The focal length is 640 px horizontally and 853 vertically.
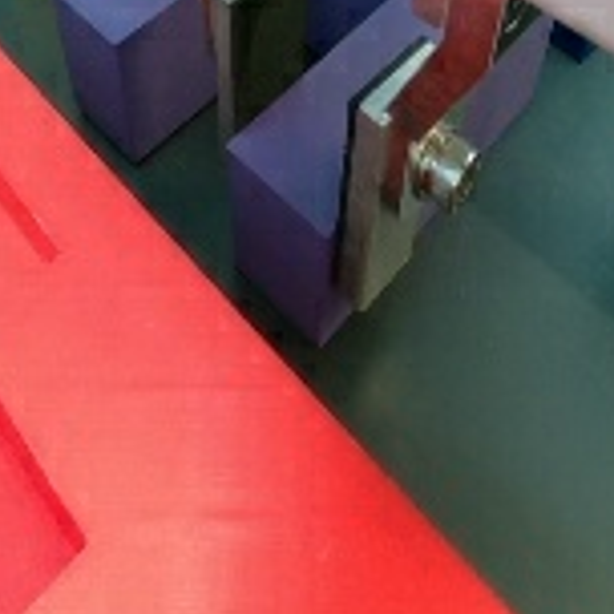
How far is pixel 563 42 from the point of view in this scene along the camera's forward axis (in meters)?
0.209

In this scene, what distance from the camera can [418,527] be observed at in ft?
0.243

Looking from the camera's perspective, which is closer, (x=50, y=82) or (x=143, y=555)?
(x=143, y=555)

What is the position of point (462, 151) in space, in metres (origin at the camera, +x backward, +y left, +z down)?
(-0.120, -0.029, -0.022)

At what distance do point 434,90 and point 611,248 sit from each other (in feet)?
0.269

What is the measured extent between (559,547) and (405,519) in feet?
0.231

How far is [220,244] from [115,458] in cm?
9.2

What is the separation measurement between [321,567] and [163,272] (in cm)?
4.0

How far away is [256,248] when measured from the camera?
0.159 metres

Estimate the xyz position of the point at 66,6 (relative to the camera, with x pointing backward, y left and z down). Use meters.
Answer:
(-0.179, 0.069, -0.065)

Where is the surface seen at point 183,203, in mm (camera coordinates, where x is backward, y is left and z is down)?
(-173, 34, -21)

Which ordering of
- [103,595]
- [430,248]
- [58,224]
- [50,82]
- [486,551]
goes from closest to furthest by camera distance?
1. [103,595]
2. [58,224]
3. [486,551]
4. [430,248]
5. [50,82]

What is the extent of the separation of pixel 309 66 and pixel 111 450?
0.520ft

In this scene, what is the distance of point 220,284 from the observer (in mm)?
160

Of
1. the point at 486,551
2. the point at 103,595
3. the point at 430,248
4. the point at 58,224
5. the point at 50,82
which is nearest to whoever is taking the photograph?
the point at 103,595

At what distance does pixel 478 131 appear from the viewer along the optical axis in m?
0.176

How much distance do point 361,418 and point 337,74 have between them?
68 mm

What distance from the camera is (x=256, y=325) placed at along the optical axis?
15.4cm

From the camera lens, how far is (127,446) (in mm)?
78

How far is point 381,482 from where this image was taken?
0.077 metres

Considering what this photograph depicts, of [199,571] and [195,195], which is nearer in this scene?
[199,571]

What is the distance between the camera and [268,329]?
0.154 metres

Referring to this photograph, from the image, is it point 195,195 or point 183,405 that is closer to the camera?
point 183,405
